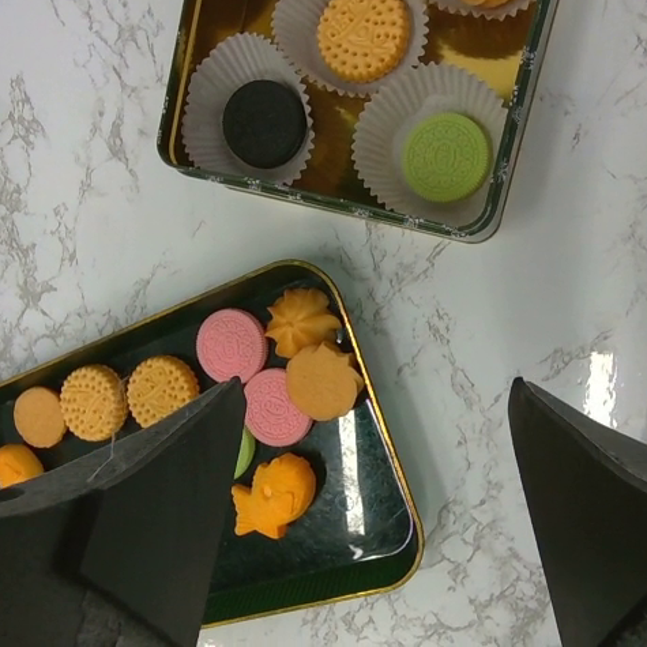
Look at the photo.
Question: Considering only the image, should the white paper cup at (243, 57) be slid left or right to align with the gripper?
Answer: right

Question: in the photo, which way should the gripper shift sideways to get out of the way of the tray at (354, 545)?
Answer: right

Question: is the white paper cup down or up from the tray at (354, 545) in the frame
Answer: up

